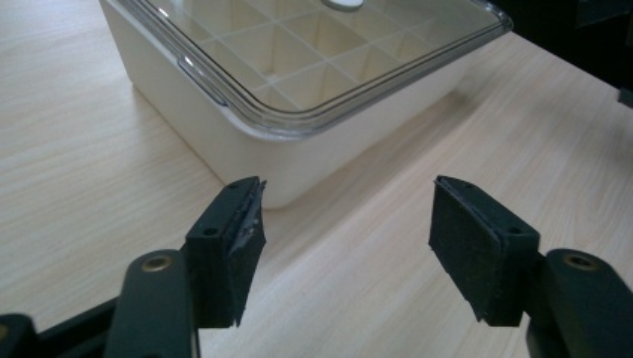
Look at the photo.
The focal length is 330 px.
Input: How far away does point (x=336, y=106) sit from the point where this was shot?
Options: 164mm | 361mm
Output: 164mm
Input: Camera-to-point (x=620, y=149) range?
Options: 853mm | 545mm | 348mm | 223mm
Output: 348mm
Input: Which of these two is further from the camera: point (x=138, y=194), point (x=453, y=175)?
Options: point (x=138, y=194) | point (x=453, y=175)
Output: point (x=453, y=175)
Input: Give an estimate of the distance between point (x=462, y=75) and point (x=453, y=175).
Options: 236mm | 334mm | 119mm | 167mm
Output: 119mm
